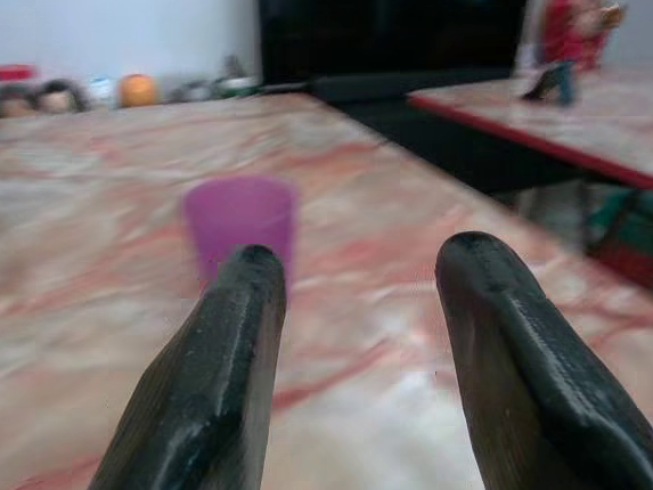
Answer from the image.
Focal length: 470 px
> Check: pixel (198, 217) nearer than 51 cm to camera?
Yes.
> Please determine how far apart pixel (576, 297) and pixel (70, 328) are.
Roughly 36.2 cm in a straight line.
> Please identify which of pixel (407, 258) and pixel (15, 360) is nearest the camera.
Pixel (15, 360) is the nearer one.
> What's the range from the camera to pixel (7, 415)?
About 24.9 cm from the camera.
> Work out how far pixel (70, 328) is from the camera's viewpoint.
Depth: 30.9 cm.
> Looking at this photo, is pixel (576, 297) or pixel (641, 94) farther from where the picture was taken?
Pixel (641, 94), by depth.
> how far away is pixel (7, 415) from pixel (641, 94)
Close to 113.1 cm.
